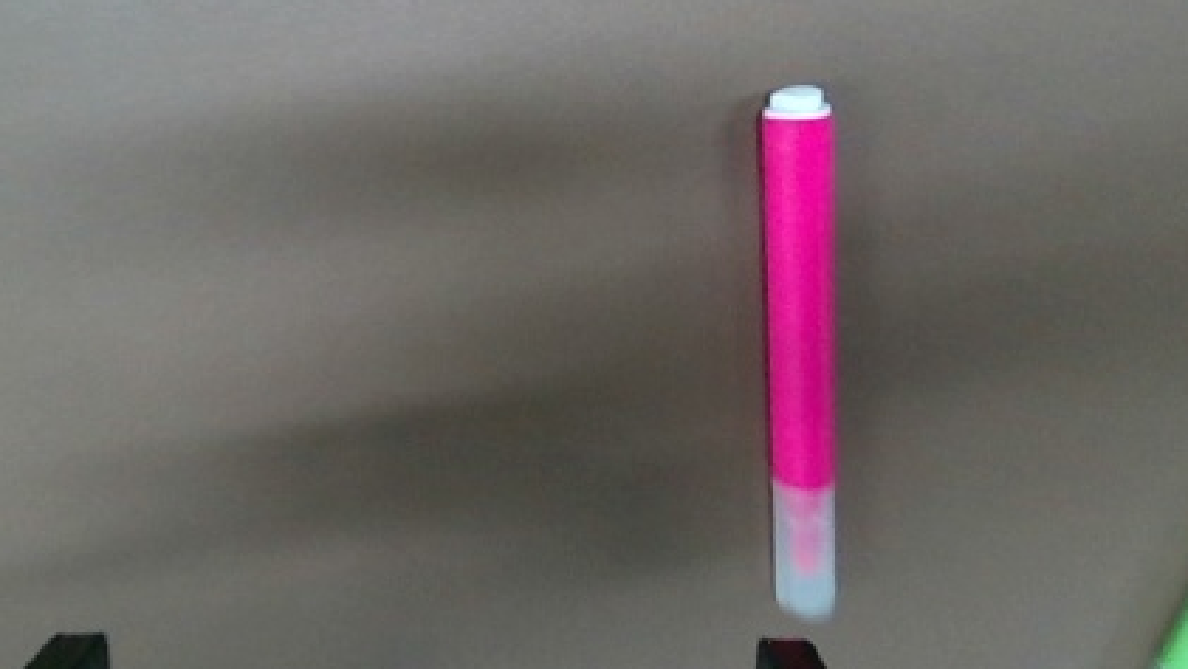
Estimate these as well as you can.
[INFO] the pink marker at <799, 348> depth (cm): 26
